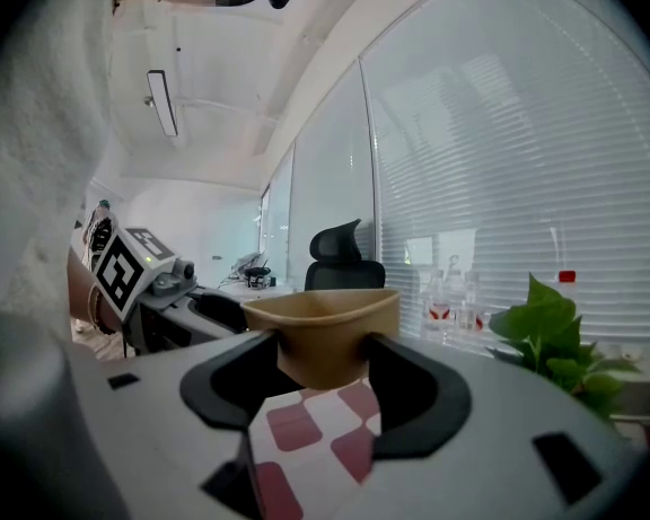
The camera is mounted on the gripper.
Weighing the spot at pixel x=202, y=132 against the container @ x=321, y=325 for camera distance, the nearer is the container @ x=321, y=325.
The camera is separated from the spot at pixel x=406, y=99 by 49 cm.
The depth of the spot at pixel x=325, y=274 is 81 cm.
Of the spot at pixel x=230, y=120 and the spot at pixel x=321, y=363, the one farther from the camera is the spot at pixel x=230, y=120.
